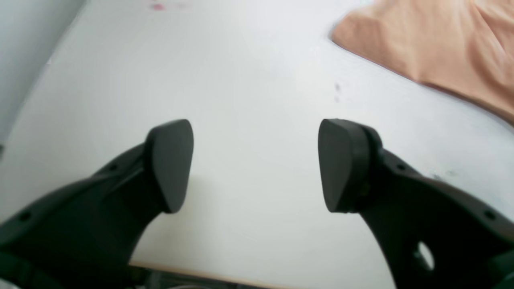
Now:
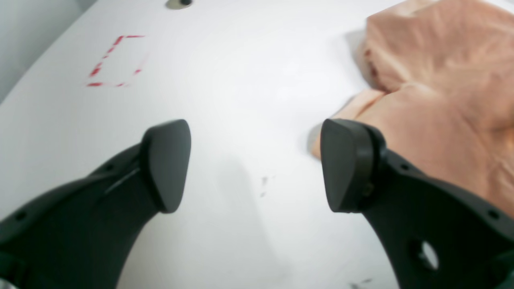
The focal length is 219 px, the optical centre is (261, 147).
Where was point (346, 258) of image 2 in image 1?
[421, 153]
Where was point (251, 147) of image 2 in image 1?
[320, 58]
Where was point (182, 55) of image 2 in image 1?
out of view
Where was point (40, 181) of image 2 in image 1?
[131, 93]
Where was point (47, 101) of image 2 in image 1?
[121, 28]
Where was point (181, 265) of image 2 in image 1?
[262, 155]
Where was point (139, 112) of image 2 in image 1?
[206, 32]
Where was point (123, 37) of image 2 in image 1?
out of view
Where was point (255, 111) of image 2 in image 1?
[322, 24]
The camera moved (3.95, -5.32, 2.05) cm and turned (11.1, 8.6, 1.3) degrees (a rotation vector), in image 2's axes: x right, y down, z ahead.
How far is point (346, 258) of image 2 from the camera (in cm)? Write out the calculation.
Same point in image 1: (421, 153)
Lens distortion: small
Corrected for the turn = (421, 153) rotated by (-11.1, -8.6, -1.3) degrees = (379, 191)
Parallax in y = 191 - 258 = -67 px
Pixels from centre = 191 - 147 = 44 px
Depth = (focal length * move down - pixels from centre * move ahead) / parallax = (219 * (-5.32) - 44 * 2.05) / (-67) = (-1165.08 - 90.2) / (-67) = -1255.28 / (-67) = 18.7 cm
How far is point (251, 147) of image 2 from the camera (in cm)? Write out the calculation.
Same point in image 1: (320, 58)
Lens distortion: small
Corrected for the turn = (320, 58) rotated by (-11.1, -8.6, -1.3) degrees = (282, 105)
Parallax in y = 105 - 147 = -42 px
Pixels from centre = 105 - 147 = -42 px
Depth = (focal length * move down - pixels from centre * move ahead) / parallax = (219 * (-5.32) - (-42) * 2.05) / (-42) = (-1165.08 - (-86.1)) / (-42) = -1078.98 / (-42) = 25.7 cm
